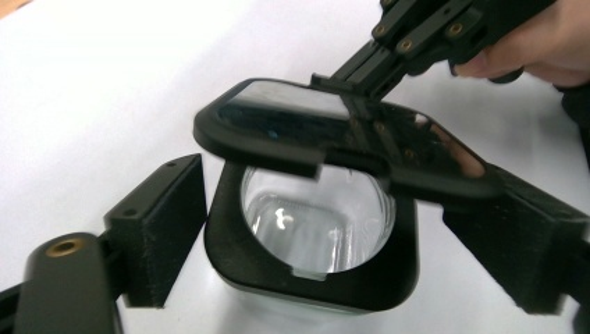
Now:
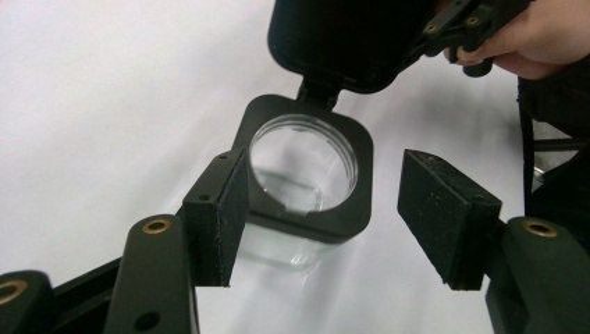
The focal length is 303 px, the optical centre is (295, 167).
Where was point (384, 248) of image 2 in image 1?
[429, 278]
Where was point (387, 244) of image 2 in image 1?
[432, 273]
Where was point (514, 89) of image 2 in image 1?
hidden
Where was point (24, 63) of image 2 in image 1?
out of view
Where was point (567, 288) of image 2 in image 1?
on the gripper
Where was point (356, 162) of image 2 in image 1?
[391, 194]
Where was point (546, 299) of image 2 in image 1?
on the gripper
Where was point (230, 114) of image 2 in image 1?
hidden
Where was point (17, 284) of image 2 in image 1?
on the gripper
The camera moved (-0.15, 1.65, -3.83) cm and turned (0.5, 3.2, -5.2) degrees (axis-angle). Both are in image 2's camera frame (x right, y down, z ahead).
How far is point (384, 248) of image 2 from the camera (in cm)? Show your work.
In image 1: (429, 278)
Lens distortion: small
Corrected for the turn = (429, 278) rotated by (-0.5, -3.2, 5.2) degrees = (399, 289)
Parallax in y = 289 - 248 = 41 px
Pixels from centre = 289 - 167 = 122 px
Depth = (focal length * move down - pixels from centre * move ahead) / parallax = (303 * 1.65 - 122 * (-3.83)) / 41 = (499.95 - (-467.26)) / 41 = 967.21 / 41 = 23.6 cm
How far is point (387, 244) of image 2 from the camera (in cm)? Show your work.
In image 1: (432, 273)
Lens distortion: small
Corrected for the turn = (432, 273) rotated by (-0.5, -3.2, 5.2) degrees = (403, 285)
Parallax in y = 285 - 244 = 41 px
Pixels from centre = 285 - 167 = 118 px
Depth = (focal length * move down - pixels from centre * move ahead) / parallax = (303 * 1.65 - 118 * (-3.83)) / 41 = (499.95 - (-451.94)) / 41 = 951.89 / 41 = 23.2 cm
